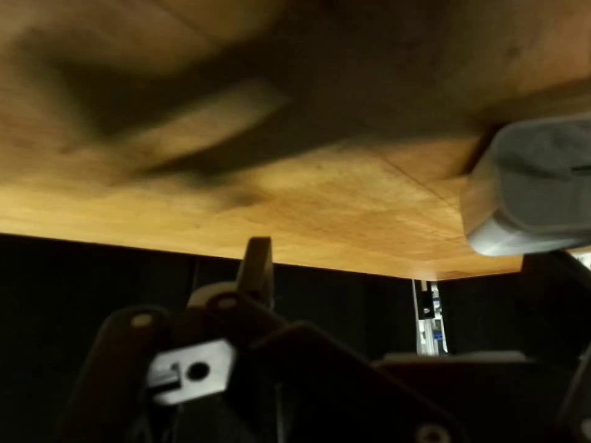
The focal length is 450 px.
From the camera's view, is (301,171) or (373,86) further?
(301,171)

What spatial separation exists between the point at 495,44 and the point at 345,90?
0.03 m

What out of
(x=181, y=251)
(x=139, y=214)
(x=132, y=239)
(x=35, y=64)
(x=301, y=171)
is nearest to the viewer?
(x=35, y=64)

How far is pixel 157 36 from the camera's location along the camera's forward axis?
0.227 ft

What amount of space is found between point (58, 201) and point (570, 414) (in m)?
0.15

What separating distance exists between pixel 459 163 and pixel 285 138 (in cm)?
5.9

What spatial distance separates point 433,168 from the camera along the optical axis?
139 mm

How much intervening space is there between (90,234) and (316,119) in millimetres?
153

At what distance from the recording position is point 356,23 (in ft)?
0.22

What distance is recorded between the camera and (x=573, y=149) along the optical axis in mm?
106

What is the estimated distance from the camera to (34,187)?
14.0 centimetres

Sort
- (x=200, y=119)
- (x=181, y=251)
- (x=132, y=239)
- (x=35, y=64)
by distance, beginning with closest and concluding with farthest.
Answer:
(x=35, y=64), (x=200, y=119), (x=132, y=239), (x=181, y=251)

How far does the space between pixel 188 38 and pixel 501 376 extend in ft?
0.27

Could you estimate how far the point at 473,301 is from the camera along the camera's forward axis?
0.61m

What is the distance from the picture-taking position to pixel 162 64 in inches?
3.02

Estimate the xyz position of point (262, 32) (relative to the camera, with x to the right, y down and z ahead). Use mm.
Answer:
(-5, -29, 69)

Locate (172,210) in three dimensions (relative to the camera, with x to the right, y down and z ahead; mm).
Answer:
(-47, -4, 176)

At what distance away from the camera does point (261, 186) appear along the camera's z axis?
0.15 meters

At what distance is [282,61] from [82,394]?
68 millimetres

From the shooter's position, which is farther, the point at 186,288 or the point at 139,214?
the point at 186,288

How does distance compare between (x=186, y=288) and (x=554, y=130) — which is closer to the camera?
(x=554, y=130)

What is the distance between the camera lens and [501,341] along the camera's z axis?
592 millimetres

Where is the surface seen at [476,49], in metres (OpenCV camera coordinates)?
(0.031, -0.029, 0.075)
